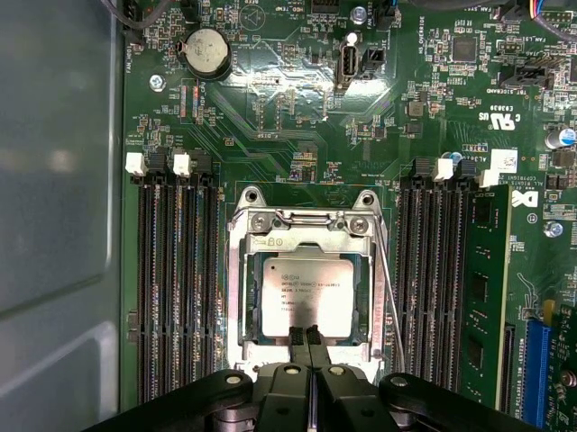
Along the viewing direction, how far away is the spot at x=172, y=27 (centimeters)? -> ~17 centimeters
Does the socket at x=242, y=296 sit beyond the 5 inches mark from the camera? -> Yes
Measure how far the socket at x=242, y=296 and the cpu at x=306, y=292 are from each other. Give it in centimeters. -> ~3 centimeters
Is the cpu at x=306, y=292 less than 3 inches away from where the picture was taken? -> No
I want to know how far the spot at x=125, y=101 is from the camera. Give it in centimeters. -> ~17 centimeters
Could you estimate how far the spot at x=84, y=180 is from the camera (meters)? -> ~0.15 meters
